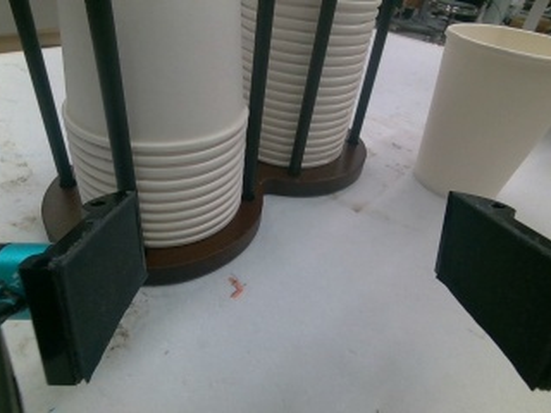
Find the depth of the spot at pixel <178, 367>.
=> about 5.1 in
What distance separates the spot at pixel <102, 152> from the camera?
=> about 5.2 in
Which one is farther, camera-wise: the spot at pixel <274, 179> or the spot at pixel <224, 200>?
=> the spot at pixel <274, 179>
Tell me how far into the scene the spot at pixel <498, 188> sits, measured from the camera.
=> about 9.5 in
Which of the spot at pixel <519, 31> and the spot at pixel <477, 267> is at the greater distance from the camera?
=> the spot at pixel <519, 31>
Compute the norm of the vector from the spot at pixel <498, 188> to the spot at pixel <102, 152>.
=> about 9.1 in
